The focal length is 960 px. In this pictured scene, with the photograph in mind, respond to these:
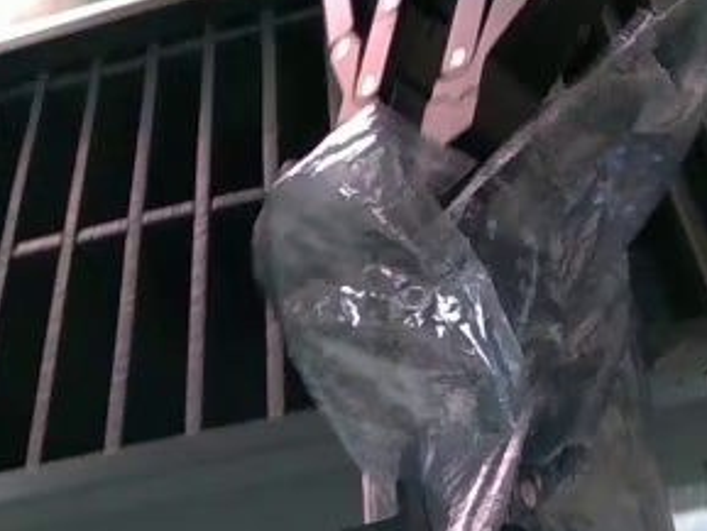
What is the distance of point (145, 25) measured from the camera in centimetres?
60.8

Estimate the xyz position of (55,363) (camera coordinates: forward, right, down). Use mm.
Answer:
(479, -146, 47)

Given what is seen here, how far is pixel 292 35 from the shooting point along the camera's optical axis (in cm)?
58.9

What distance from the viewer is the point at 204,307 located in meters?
0.475

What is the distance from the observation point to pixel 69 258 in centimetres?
51.6

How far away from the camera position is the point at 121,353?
471 millimetres

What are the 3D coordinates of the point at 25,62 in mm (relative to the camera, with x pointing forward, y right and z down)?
(623, -217, -134)

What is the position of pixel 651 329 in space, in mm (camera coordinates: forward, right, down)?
(378, 116, 24)

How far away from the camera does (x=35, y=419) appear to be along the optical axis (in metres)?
0.464

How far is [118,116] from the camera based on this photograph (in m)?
0.599

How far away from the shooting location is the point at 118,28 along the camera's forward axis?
0.610m

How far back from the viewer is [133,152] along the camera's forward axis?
58.4 cm
